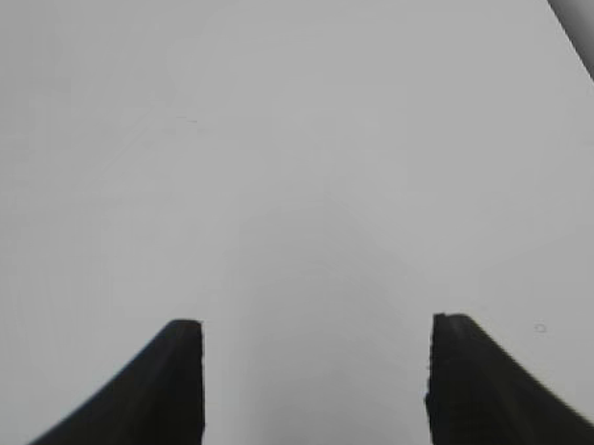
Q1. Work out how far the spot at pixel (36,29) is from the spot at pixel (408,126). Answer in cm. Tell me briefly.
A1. Around 31.6cm, point to point.

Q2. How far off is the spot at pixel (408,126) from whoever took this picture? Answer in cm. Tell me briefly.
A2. Close to 48.8cm.

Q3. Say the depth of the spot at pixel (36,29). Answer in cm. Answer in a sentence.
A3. That's 54.8cm.

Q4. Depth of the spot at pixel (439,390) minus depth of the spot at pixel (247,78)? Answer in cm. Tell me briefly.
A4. -40.6cm.

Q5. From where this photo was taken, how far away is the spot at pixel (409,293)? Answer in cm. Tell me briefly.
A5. 39.7cm or so.

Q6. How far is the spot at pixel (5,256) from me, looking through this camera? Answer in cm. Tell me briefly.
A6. 40.8cm.

